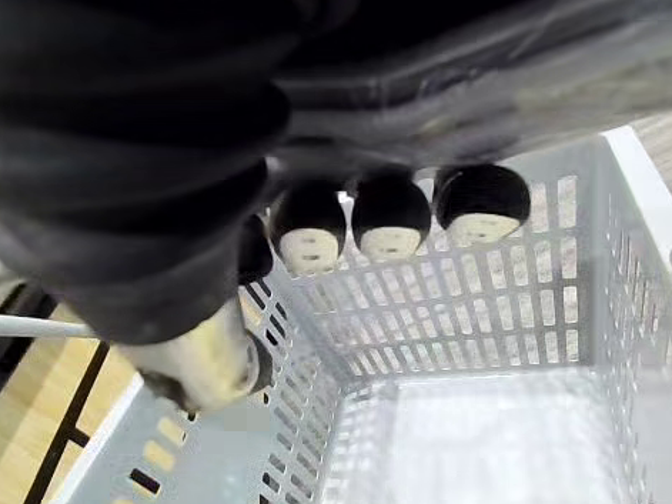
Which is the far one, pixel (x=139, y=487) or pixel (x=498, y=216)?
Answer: pixel (x=139, y=487)
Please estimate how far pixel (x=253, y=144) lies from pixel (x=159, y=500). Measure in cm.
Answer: 22.7 cm
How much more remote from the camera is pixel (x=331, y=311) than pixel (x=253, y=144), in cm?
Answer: 30.4 cm
